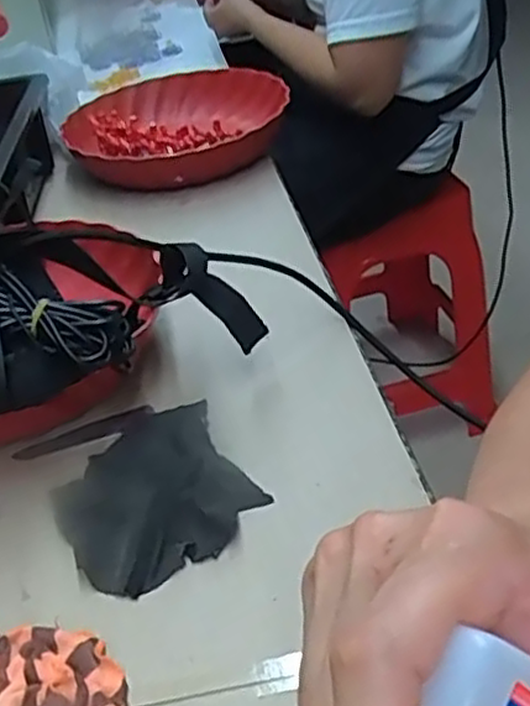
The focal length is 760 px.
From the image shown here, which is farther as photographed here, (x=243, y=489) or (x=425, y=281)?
(x=425, y=281)

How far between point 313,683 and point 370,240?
1.041 m

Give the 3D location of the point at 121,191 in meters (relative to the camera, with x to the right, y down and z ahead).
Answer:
(-0.150, -0.170, 0.791)

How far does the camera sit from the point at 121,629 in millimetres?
374

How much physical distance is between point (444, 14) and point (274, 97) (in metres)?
0.281

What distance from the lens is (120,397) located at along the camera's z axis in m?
0.517

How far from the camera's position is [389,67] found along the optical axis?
955mm

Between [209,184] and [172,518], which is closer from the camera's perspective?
[172,518]

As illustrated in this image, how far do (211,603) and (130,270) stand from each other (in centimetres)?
31.7

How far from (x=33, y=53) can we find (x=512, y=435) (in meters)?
0.710

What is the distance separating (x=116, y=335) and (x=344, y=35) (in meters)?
0.639

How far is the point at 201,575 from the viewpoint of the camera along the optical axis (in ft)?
1.291

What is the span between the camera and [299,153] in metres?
0.972

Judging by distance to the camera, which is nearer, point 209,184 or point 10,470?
point 10,470

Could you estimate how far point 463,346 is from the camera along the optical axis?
4.293 ft

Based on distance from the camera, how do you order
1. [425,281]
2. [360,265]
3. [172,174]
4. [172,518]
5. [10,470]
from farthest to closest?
1. [425,281]
2. [360,265]
3. [172,174]
4. [10,470]
5. [172,518]

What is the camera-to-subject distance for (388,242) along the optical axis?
3.935 ft

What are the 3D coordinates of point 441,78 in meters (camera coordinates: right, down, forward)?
(0.227, -0.353, 0.993)

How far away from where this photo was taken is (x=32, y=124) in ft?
2.383

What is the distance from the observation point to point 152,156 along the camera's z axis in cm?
74.0

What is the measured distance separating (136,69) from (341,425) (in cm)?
82.2

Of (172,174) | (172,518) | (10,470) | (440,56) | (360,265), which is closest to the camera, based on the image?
(172,518)

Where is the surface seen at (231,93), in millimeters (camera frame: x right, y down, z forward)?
(-39, -300, 880)
